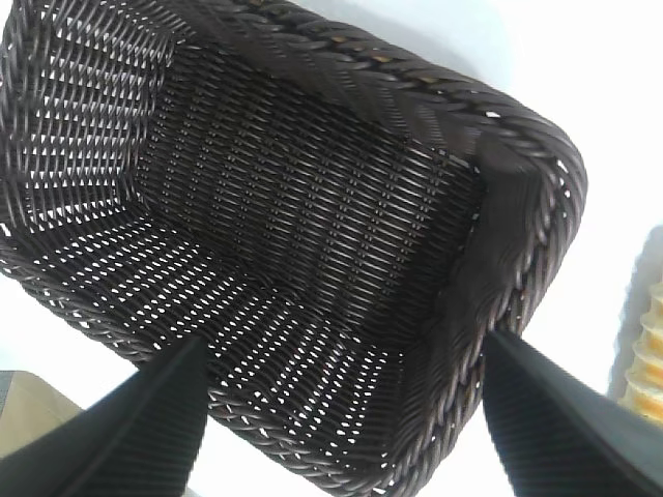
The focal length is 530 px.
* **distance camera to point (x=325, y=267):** 34 cm
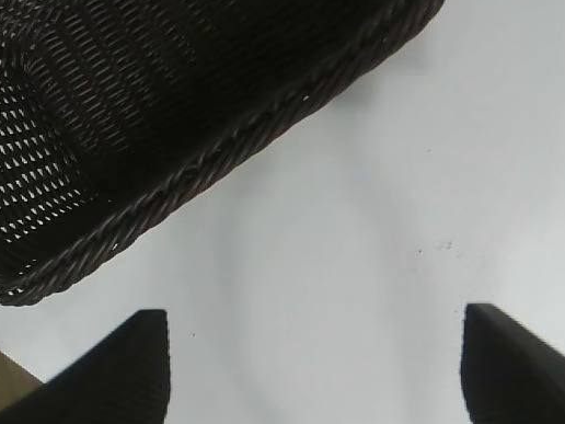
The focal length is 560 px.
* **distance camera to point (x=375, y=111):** 32 cm
